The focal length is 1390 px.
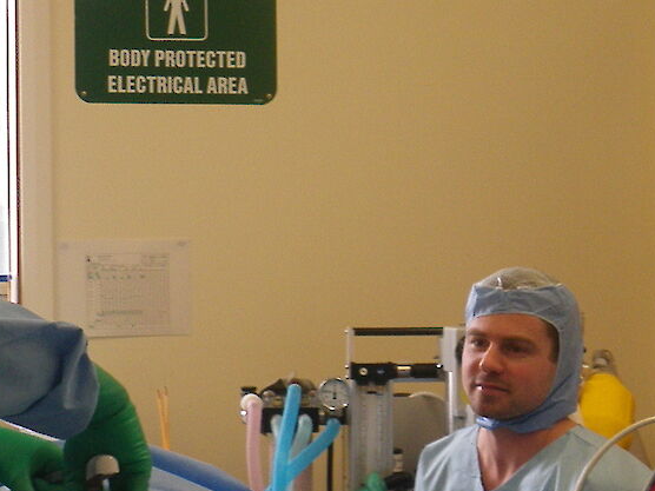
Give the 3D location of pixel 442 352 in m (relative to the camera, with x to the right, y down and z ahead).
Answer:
(0.24, 0.23, 3.10)

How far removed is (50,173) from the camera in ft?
11.7

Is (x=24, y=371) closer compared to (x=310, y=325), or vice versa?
(x=24, y=371)

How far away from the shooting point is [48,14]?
141 inches

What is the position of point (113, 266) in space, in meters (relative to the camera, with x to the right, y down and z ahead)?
(-0.56, 0.05, 3.61)

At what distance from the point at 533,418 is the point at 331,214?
1.20 meters

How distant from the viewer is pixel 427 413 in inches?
129

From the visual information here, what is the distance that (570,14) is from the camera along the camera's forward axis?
13.2 feet

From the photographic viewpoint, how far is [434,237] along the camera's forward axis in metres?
3.90

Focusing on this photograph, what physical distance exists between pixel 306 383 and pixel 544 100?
44.2 inches

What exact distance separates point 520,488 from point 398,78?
1.51 meters

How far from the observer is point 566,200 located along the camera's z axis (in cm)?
402

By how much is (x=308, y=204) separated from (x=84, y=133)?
63cm

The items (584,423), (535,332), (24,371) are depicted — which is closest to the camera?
(24,371)

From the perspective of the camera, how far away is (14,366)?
3.90 ft

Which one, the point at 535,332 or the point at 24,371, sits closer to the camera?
the point at 24,371

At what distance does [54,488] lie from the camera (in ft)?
4.58

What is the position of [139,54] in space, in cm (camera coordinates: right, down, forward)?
(-49, -50, 365)

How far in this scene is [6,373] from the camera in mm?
1184

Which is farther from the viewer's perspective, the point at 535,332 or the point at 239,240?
the point at 239,240

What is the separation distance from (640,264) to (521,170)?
0.43 m

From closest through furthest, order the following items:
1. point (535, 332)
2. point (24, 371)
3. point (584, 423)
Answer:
point (24, 371)
point (535, 332)
point (584, 423)

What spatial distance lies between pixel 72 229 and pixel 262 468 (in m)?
0.80
